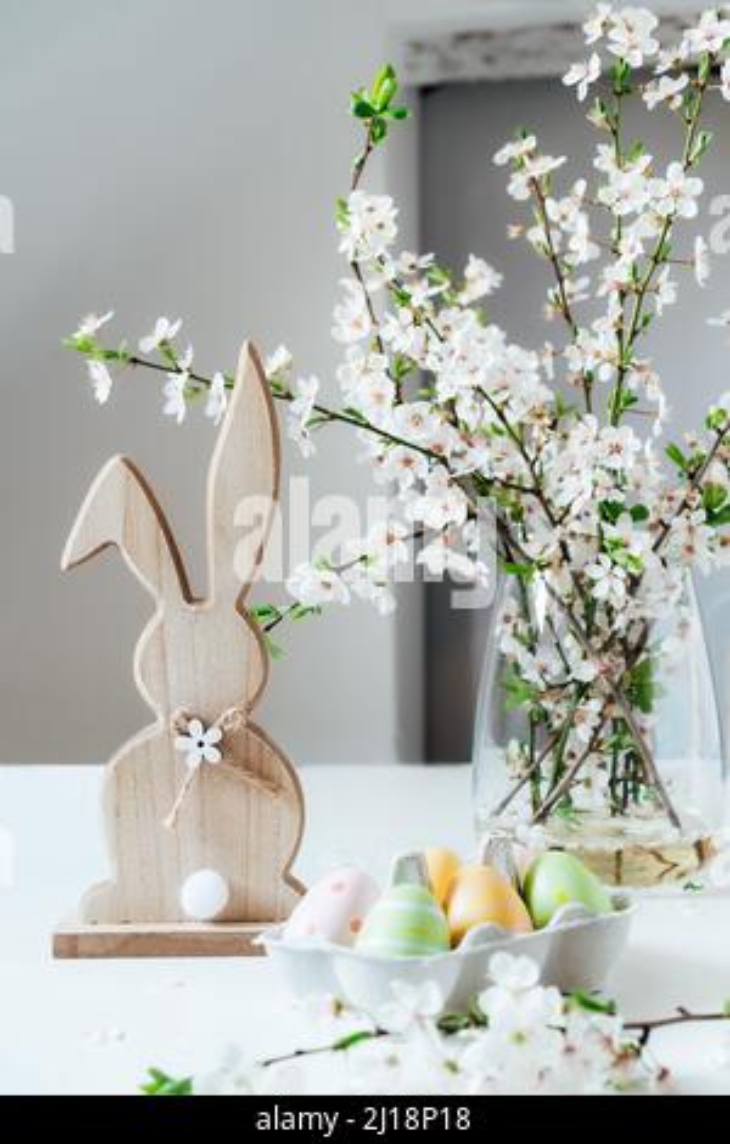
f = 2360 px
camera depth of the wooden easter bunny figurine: 1221mm
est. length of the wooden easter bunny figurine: 316mm
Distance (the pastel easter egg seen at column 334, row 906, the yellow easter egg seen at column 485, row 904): 70mm
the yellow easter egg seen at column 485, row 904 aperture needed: 38mm
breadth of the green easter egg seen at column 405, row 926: 39mm
